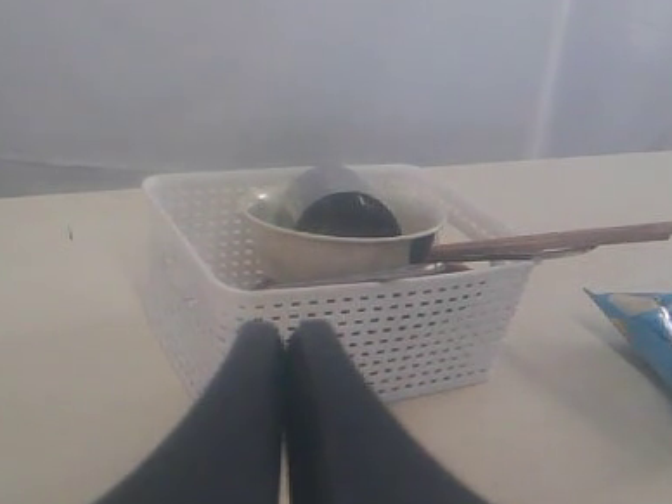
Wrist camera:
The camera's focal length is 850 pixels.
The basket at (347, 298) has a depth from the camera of 48 cm.
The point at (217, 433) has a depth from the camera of 9 cm.
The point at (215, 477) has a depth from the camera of 8 cm.
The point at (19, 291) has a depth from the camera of 56 cm.
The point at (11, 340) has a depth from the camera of 51 cm.
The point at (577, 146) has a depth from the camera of 126 cm.
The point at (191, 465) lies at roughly 8 cm from the camera.
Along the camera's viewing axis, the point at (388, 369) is 52 cm out.
